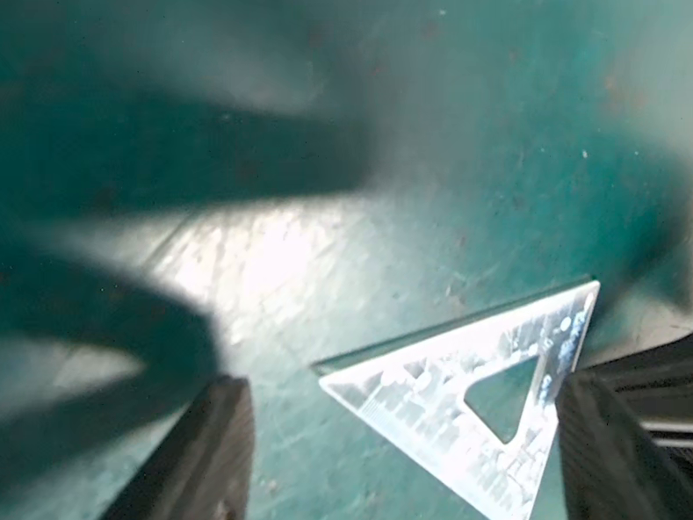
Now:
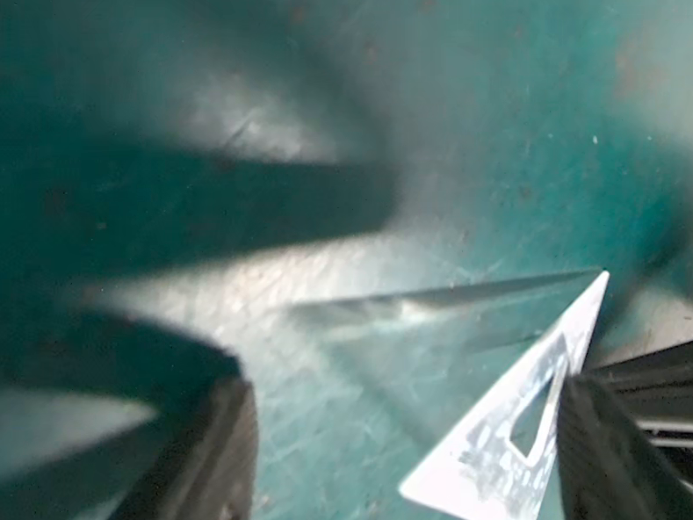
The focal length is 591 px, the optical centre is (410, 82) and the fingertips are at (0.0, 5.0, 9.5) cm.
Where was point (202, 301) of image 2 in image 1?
[222, 297]
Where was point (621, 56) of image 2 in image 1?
[610, 76]
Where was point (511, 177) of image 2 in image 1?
[505, 188]
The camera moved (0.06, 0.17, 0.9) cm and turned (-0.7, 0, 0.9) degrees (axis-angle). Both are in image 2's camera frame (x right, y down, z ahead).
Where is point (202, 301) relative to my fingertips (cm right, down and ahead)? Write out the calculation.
Same point in image 1: (222, 297)
Lens distortion: small
Corrected for the turn = (222, 297) rotated by (0.7, 0, -0.9) degrees = (226, 292)
Parallax in x = 226 - 202 = 24 px
Pixels from centre = 226 - 410 = -184 px
Depth = (focal length × move right - pixels from centre × move ahead) / parallax = (591 × 0.06 - (-184) × 0.9) / 24 = (35.46 - (-165.6)) / 24 = 201.06 / 24 = 8.4 cm
Right of the camera ≈ -3.0 cm
Down from the camera ≈ 2.9 cm
From the fingertips = (right, down, depth) - fingertips = (-3.0, 2.9, 8.4) - (0.0, 5.0, 9.5) = (-3.0, -2.1, -1.1) cm
Between the fingers? no
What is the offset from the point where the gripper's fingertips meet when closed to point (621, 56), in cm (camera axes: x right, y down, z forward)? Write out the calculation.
Same point in image 1: (610, 76)
Lens distortion: small
Corrected for the turn = (610, 76) rotated by (0.7, 0, -0.9) degrees = (610, 66)
Parallax in x = 610 - 621 = -11 px
Pixels from centre = 610 - 410 = 200 px
Depth = (focal length × move right - pixels from centre × move ahead) / parallax = (591 × 0.06 - 200 × 0.9) / (-11) = (35.46 - 180) / (-11) = -144.54 / (-11) = 13.1 cm
Right of the camera = (x - centre x) × depth / focal length = (621 - 410) × 13.1 / 591 = 4.7 cm
Down from the camera = (y - centre y) × depth / focal length = (56 - 82) × 13.1 / 591 = -0.6 cm
From the fingertips = (right, down, depth) - fingertips = (4.7, -0.6, 13.1) - (0.0, 5.0, 9.5) = (4.7, -5.6, 3.6) cm
Between the fingers? no
